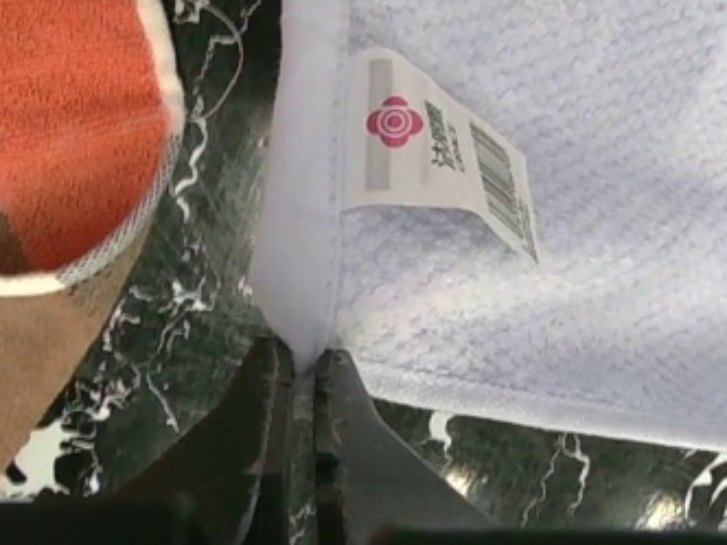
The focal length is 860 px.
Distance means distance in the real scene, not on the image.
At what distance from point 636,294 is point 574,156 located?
4.0 centimetres

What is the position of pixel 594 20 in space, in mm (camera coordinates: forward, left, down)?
(206, -55, -60)

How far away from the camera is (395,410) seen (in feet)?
0.871

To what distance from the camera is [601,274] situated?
0.715ft

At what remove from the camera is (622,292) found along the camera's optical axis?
0.221m

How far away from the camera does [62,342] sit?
216 millimetres

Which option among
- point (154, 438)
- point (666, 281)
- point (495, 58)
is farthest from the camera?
point (154, 438)

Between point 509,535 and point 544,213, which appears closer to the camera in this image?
point 509,535

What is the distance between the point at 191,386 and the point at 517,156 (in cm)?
11.6

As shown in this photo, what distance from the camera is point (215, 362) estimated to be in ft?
0.810

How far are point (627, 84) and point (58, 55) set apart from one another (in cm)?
13.7

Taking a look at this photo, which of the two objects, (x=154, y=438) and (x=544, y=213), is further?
(x=154, y=438)

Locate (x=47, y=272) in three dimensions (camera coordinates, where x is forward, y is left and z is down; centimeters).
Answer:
(19.5, 7.4, 0.0)

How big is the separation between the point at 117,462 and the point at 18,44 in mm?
130

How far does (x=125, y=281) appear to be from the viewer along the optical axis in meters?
0.229

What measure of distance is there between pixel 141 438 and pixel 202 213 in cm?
7.7

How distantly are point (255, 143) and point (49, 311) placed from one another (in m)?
0.066

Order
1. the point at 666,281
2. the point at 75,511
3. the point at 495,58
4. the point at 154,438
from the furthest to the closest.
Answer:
the point at 154,438 > the point at 666,281 > the point at 495,58 > the point at 75,511

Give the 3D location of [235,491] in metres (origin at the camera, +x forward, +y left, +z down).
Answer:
(0.080, 0.012, 0.020)

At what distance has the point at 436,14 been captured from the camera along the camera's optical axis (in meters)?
0.194

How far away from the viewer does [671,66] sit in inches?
8.40

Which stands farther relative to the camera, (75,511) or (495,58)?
(495,58)

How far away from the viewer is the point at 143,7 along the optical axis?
19.0cm
